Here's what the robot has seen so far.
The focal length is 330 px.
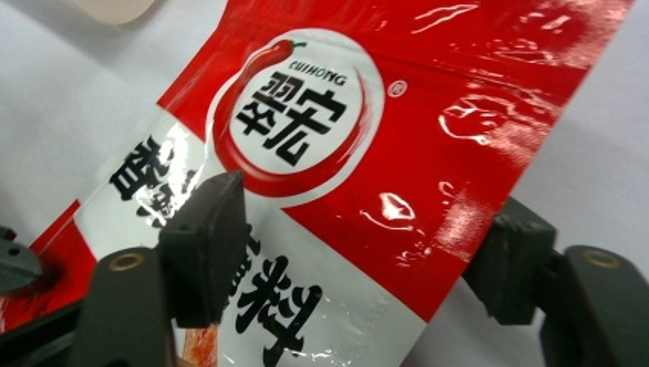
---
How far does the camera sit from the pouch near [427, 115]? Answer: Maybe 82 millimetres.
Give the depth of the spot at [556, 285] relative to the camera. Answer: Maybe 63 millimetres.
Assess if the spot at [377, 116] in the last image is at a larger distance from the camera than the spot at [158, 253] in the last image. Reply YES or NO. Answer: YES.
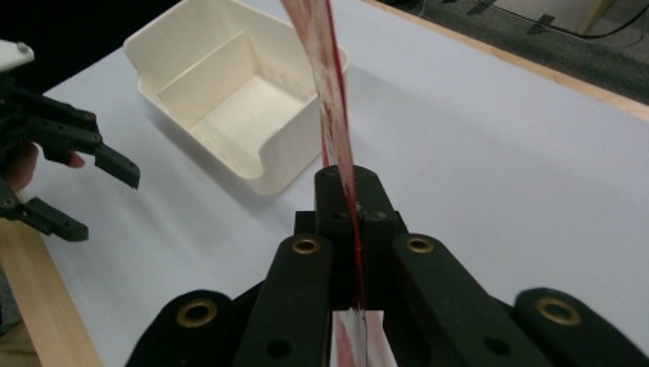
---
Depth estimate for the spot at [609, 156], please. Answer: The spot at [609, 156] sits about 299 millimetres away.
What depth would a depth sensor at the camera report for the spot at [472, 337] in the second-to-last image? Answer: I'd estimate 97 millimetres.
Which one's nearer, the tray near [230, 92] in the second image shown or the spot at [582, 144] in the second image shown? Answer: Should be the spot at [582, 144] in the second image shown.
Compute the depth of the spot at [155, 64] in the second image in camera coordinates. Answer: About 388 millimetres from the camera.
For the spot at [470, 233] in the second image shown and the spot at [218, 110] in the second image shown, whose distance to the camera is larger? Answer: The spot at [218, 110] in the second image shown is deeper.
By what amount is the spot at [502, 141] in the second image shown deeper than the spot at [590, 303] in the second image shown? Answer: It's 82 millimetres farther away.
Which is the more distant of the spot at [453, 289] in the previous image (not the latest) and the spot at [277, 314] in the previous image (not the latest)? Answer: The spot at [453, 289] in the previous image (not the latest) is further.
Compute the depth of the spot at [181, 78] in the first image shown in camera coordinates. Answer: Close to 162 millimetres.
